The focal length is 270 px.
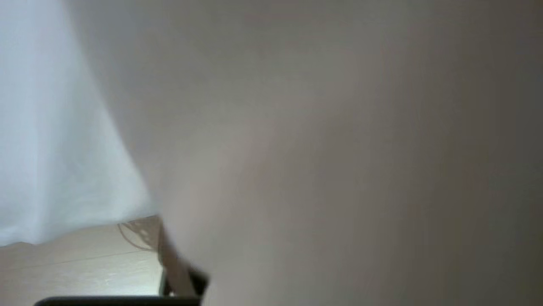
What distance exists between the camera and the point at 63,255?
1.058 meters

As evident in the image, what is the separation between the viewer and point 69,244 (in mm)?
1026

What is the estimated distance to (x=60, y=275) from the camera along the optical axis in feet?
3.623

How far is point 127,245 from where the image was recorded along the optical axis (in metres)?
0.993
